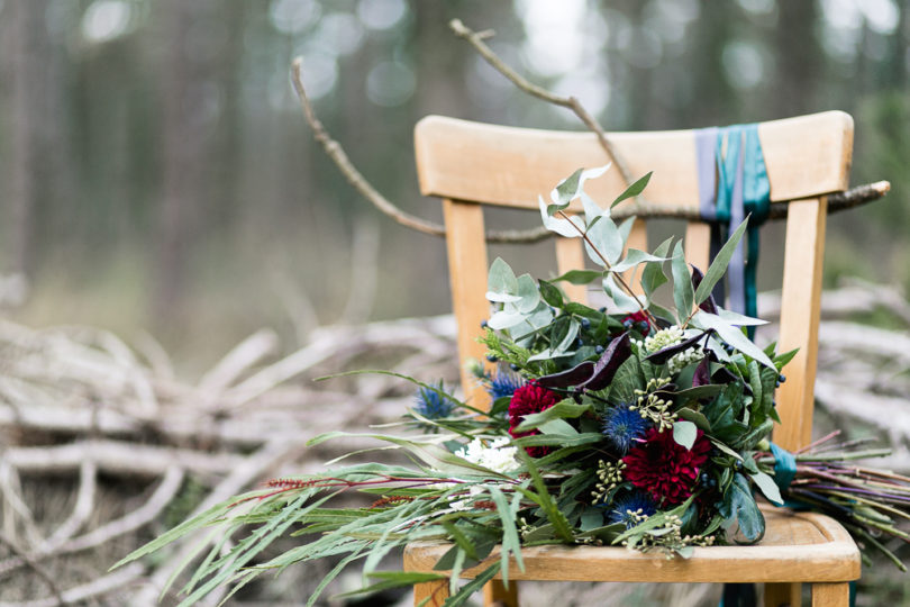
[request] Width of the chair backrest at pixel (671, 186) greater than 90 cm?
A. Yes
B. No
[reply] B
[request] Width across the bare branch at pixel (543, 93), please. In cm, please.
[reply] 1.1 cm
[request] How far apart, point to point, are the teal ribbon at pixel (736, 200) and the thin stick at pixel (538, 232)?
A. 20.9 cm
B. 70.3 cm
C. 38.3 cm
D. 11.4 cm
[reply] A
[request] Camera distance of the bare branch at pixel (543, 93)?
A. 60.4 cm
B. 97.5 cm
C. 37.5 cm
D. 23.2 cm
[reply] B
